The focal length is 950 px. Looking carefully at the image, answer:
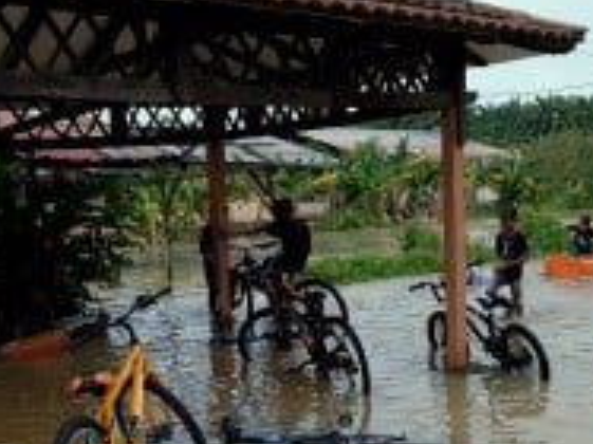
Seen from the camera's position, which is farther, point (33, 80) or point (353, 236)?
point (353, 236)

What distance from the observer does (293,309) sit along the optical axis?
874 cm

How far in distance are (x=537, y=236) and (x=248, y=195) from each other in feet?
36.3

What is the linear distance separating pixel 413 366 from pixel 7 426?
155 inches

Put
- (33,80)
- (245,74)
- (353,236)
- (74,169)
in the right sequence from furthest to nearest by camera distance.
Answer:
(353,236), (74,169), (245,74), (33,80)

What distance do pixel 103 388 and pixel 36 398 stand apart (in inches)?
159

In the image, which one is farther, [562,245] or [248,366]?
[562,245]

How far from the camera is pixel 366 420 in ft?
24.3

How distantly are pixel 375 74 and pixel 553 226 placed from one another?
1717cm

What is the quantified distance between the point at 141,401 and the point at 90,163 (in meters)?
9.36

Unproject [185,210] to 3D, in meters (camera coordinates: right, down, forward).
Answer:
(-2.94, -0.25, 25.38)

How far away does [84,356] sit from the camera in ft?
36.0

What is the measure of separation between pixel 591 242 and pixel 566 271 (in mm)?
984

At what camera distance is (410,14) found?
7141mm

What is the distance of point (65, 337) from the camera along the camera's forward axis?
37.0 ft

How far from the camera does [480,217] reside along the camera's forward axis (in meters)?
35.3

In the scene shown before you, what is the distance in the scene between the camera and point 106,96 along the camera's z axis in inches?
252

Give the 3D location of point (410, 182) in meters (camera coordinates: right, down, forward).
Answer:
(3.78, -1.26, 31.53)

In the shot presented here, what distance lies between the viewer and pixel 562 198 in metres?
38.0

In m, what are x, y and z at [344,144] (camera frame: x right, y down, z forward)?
(1.74, -2.75, 34.80)

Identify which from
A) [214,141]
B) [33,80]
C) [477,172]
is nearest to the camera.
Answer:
[33,80]

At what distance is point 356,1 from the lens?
6.86 m

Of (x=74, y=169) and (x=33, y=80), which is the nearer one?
(x=33, y=80)
